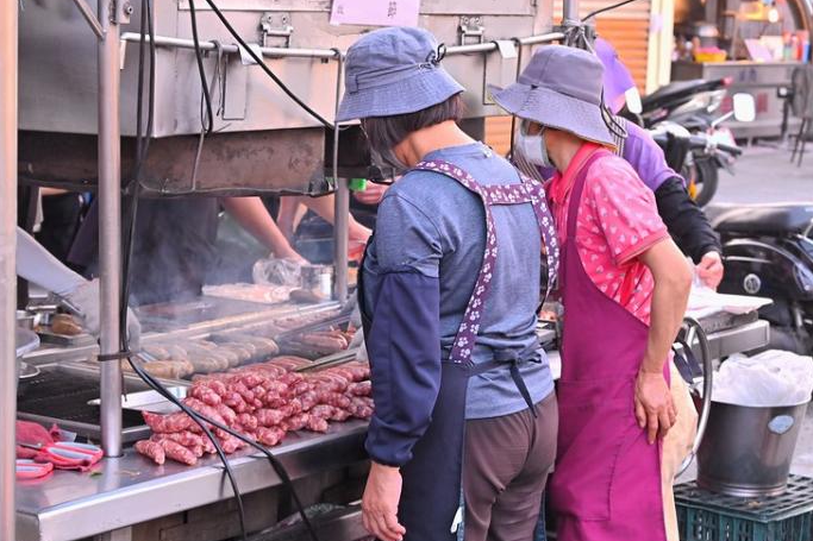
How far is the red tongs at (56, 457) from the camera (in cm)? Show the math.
Opposite edges: (17, 449), (103, 456)
Physical size ≈ 20.1 cm
Size in pixels = √((103 - 17)² + (456 - 449)²) = 86 px
Focal length ≈ 1390 px
Distance = focal length × physical size / size in pixels = 1390 × 20.1 / 86 = 324.9 cm
